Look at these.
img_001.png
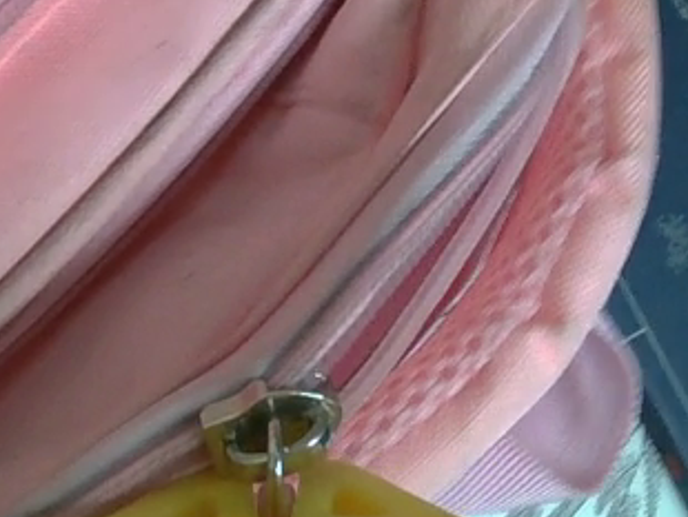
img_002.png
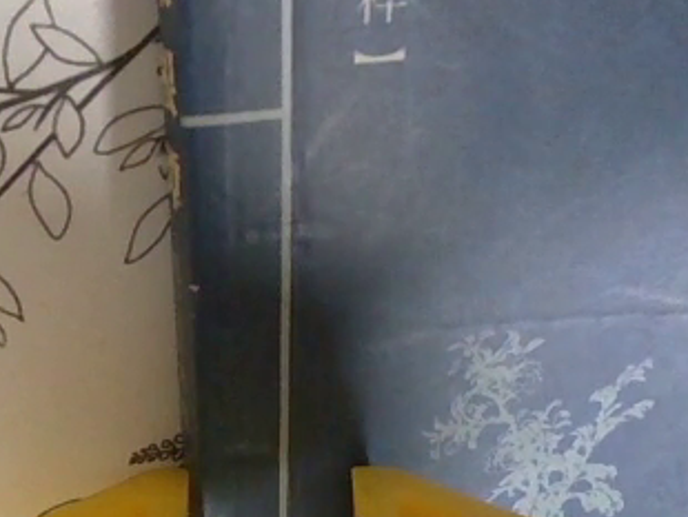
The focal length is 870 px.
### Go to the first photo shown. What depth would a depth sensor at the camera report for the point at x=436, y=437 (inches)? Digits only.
4.5

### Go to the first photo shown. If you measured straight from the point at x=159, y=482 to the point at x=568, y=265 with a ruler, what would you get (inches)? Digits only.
2.5

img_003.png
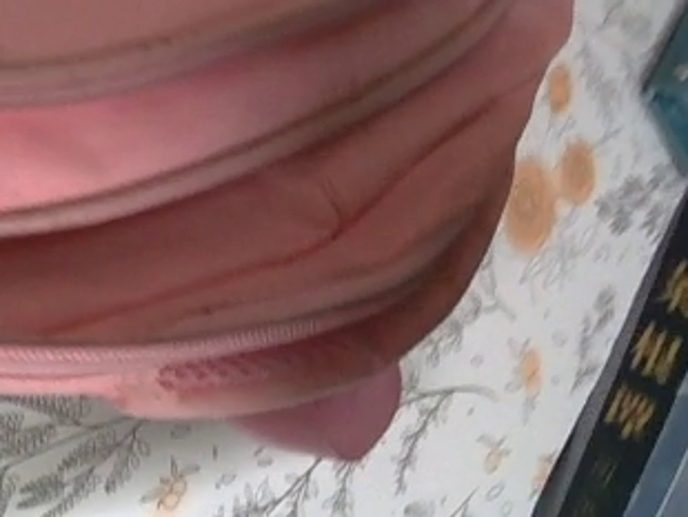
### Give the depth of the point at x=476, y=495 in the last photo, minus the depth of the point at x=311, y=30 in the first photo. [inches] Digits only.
8.6

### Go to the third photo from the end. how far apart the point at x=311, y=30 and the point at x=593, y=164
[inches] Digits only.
1.8

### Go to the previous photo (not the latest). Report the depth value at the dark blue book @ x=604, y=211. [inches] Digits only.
3.5

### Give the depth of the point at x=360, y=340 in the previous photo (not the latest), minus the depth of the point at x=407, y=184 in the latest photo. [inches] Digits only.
-5.2

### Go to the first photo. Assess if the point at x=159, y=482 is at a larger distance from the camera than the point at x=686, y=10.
No

